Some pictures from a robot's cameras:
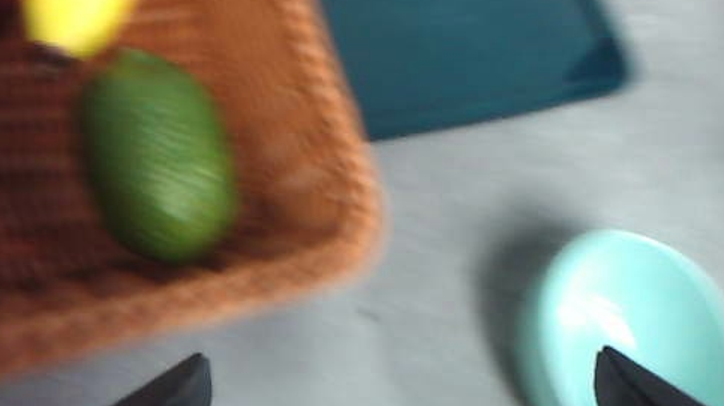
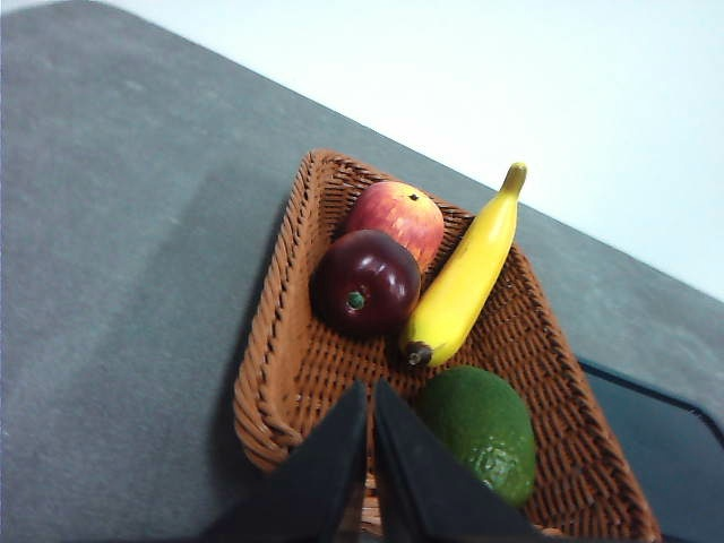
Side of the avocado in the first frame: left.
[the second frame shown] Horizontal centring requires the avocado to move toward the left.
